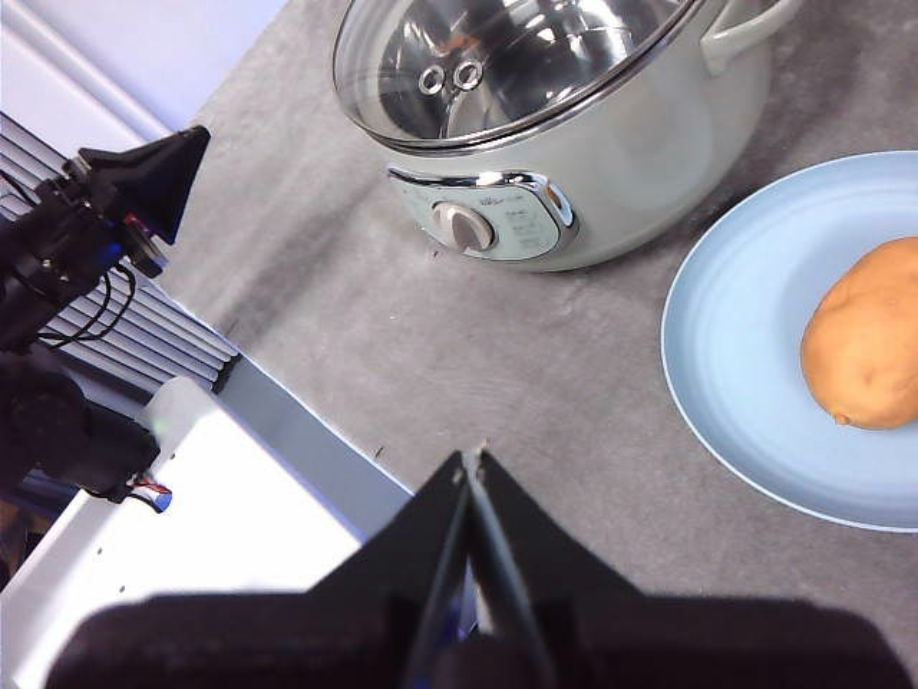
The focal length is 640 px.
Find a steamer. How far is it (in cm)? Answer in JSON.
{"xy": [574, 158], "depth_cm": 32.7}
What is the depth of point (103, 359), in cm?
147.7
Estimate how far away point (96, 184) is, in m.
0.420
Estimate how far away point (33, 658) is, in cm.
50.7
